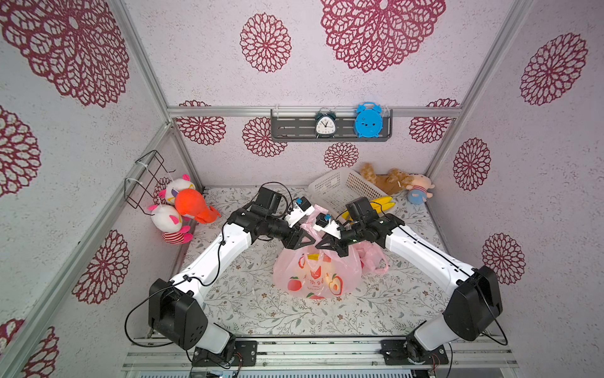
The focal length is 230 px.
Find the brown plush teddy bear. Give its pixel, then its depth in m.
(396, 179), 1.084 m
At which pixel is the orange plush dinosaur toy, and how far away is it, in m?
(186, 202), 0.909 m
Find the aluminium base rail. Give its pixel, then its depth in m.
(355, 356), 0.756 m
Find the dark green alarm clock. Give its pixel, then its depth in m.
(326, 125), 0.918 m
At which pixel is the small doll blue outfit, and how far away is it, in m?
(417, 194), 1.125 m
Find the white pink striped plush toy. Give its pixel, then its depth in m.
(165, 218), 0.839 m
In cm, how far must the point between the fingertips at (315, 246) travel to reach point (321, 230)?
10.2
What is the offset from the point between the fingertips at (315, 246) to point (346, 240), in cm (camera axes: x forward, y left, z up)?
-7.8, -8.7, 2.9
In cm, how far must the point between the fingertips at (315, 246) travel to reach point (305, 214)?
14.5
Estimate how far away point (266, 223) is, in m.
0.60
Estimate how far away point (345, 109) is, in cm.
94.0
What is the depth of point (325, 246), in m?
0.76
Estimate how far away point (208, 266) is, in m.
0.47
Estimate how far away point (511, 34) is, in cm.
74.1
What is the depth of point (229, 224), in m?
0.55
